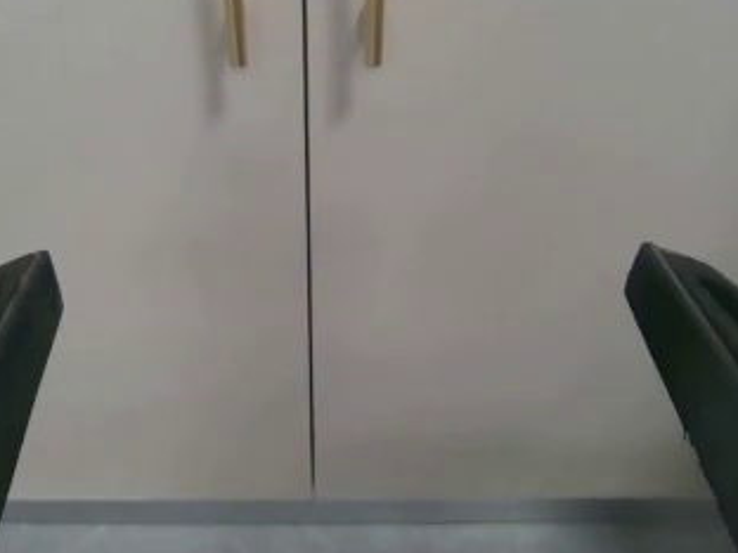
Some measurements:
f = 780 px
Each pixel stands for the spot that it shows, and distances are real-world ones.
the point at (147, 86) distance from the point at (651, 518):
70 centimeters.
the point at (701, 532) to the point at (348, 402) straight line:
45 centimeters.
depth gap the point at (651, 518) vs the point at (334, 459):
15 centimeters.
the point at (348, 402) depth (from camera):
65 centimeters.
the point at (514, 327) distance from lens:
60 centimeters.
